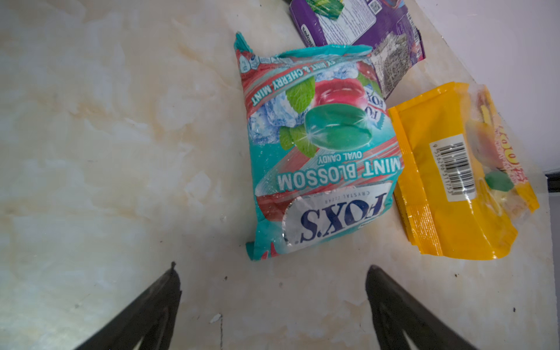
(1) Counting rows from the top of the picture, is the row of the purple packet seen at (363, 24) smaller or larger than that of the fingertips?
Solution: smaller
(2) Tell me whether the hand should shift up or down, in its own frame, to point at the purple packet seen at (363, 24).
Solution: up
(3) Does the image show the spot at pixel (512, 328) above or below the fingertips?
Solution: below
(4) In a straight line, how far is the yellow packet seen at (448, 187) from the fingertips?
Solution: 16 centimeters
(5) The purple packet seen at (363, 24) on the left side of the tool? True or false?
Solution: false
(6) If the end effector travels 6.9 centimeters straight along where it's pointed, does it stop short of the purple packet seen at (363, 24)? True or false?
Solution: true
